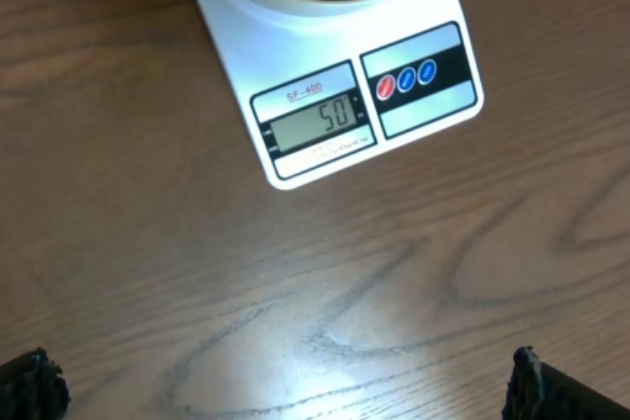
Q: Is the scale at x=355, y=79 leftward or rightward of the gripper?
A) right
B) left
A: A) right
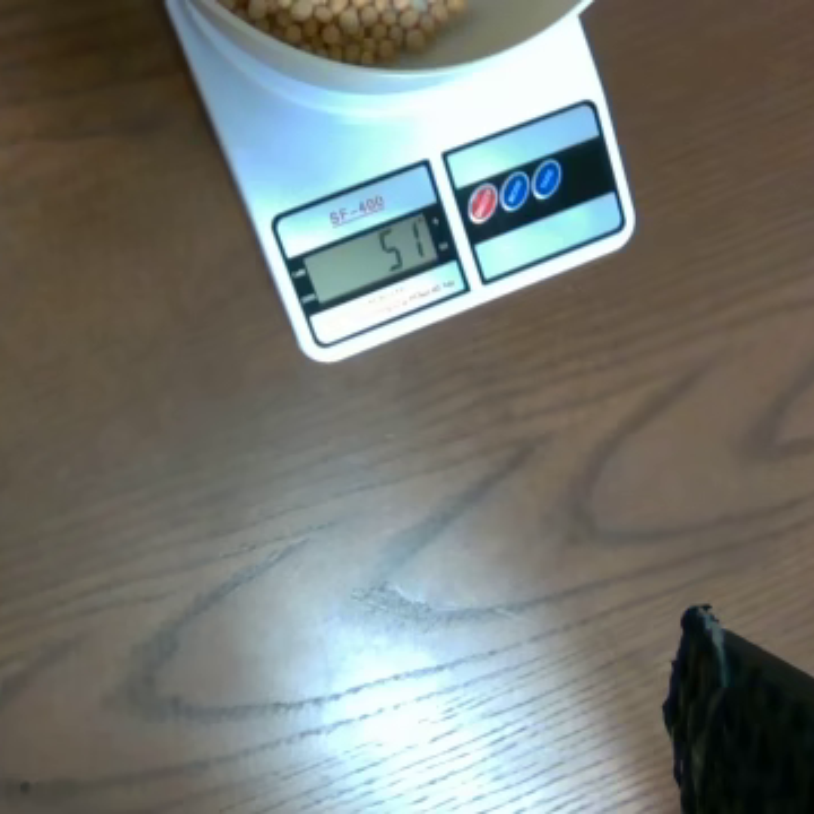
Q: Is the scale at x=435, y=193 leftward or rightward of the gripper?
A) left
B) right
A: B) right
